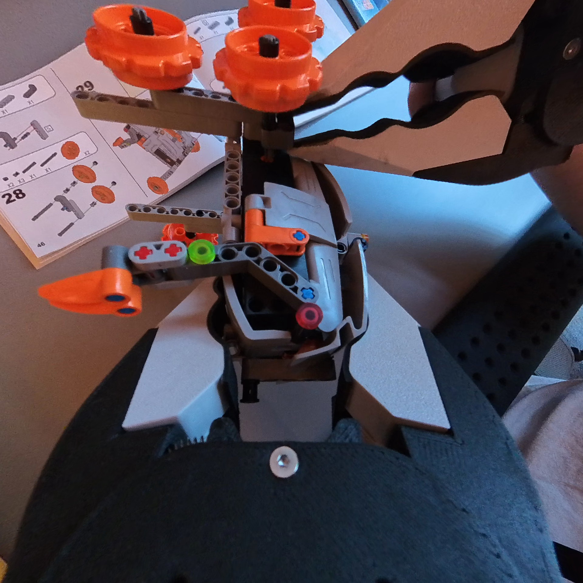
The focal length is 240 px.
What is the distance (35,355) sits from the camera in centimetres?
16.2

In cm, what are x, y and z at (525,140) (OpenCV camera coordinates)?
(10.9, -7.0, 11.4)

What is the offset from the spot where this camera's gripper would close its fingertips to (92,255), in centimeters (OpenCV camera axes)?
(-14.5, -1.2, 2.6)

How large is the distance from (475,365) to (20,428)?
0.351 metres

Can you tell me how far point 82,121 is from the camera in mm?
185

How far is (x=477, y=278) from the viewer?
0.269m

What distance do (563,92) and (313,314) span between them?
140 millimetres

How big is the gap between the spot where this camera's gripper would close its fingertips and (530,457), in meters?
0.271

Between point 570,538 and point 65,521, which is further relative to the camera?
point 570,538

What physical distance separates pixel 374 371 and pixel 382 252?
19.3 centimetres

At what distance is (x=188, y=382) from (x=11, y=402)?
17.7 centimetres

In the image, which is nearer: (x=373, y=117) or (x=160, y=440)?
(x=160, y=440)

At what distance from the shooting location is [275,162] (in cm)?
12.1

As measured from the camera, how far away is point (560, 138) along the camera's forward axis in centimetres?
11.0

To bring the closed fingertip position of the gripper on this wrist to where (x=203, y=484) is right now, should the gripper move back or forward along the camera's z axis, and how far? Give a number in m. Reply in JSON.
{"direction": "back", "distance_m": 0.106}

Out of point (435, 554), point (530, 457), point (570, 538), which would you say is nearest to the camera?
point (435, 554)

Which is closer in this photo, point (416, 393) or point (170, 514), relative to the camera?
point (170, 514)

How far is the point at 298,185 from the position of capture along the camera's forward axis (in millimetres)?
117

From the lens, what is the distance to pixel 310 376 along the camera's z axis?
94mm

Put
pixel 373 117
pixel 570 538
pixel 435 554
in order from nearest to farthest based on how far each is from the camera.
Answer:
pixel 435 554
pixel 570 538
pixel 373 117

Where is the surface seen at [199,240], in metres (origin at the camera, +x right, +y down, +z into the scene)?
(-0.029, -0.016, 0.078)

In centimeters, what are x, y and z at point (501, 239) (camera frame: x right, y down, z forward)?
(24.5, -6.1, 28.6)

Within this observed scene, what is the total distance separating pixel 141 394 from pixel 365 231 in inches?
8.91

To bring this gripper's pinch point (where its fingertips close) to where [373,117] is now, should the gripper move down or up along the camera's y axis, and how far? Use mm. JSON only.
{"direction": "up", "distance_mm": 173}

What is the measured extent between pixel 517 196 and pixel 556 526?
1.074 ft

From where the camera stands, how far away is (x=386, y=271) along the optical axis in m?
0.242

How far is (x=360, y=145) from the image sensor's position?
0.112m
